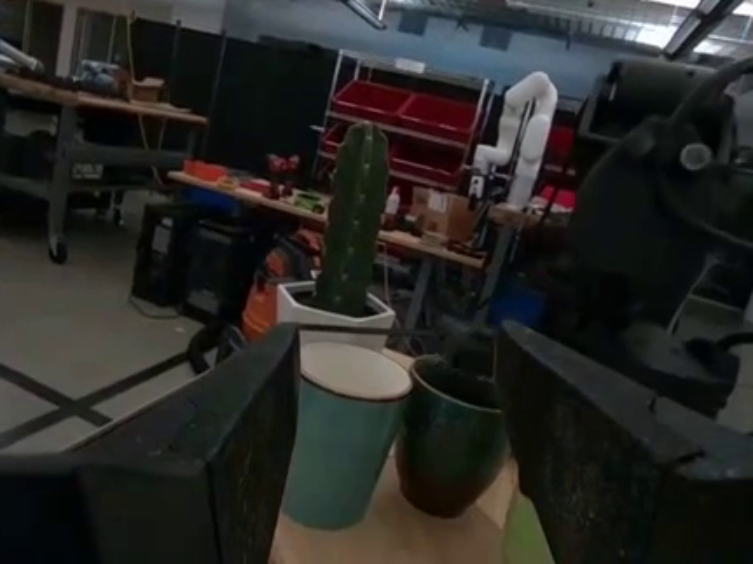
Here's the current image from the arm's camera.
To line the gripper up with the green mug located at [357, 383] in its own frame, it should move 1.0 cm to the left and 17.0 cm down.
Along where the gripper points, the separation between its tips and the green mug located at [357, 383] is 25.3 cm.
